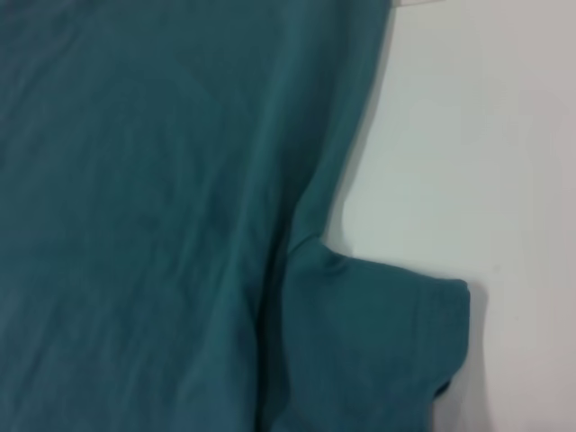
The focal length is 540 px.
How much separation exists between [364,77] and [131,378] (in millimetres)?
192

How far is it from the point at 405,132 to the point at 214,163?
104 millimetres

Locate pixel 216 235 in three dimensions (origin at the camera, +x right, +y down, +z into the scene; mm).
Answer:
(-39, 9, 275)

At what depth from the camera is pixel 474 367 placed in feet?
0.713

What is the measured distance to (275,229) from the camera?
0.839 feet

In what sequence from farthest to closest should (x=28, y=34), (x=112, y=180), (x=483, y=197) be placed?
(x=28, y=34) > (x=112, y=180) > (x=483, y=197)

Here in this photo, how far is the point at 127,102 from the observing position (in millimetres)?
348

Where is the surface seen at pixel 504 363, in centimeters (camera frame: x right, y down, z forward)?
(8.3, 5.7, 21.5)

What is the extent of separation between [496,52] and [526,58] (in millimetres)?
16

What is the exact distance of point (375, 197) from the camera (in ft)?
0.869

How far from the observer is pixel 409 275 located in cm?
23.6

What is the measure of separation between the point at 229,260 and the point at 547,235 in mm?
142

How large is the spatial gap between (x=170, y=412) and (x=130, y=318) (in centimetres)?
5.0

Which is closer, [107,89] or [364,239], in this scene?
[364,239]

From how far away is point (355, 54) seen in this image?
0.305 metres

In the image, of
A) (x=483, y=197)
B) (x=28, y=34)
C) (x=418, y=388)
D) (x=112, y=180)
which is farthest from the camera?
(x=28, y=34)

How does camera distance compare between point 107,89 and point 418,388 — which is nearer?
point 418,388

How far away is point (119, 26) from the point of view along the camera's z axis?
1.279 ft

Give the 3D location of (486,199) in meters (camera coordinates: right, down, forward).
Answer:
(0.088, -0.009, 0.250)

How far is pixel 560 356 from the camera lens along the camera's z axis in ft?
0.693

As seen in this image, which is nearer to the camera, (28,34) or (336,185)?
(336,185)

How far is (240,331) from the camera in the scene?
0.757ft

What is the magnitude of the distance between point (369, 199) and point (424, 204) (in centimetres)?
2.6
